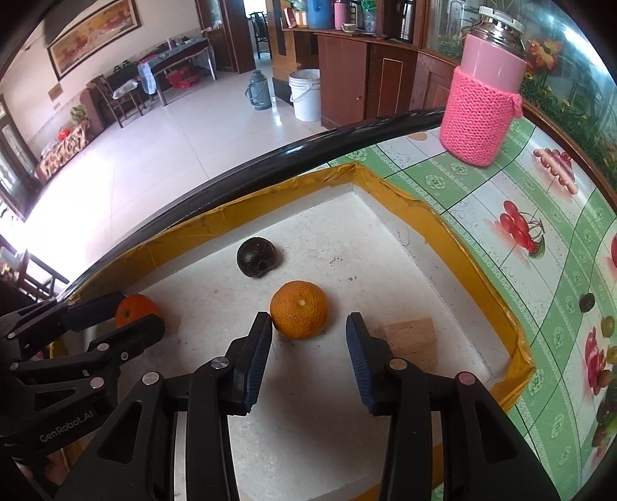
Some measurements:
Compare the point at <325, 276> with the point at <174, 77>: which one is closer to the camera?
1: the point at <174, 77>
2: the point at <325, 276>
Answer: 2: the point at <325, 276>
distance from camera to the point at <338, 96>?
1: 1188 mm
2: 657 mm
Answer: 1: 1188 mm
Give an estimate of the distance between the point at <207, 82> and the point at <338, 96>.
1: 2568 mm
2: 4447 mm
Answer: 1: 2568 mm
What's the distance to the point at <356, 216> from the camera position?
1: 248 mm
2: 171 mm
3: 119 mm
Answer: 2: 171 mm
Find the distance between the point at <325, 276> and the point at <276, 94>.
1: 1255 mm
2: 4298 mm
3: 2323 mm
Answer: 3: 2323 mm
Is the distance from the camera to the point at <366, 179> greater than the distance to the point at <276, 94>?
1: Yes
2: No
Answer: 2: No
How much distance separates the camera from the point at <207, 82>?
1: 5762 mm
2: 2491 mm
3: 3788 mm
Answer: 2: 2491 mm
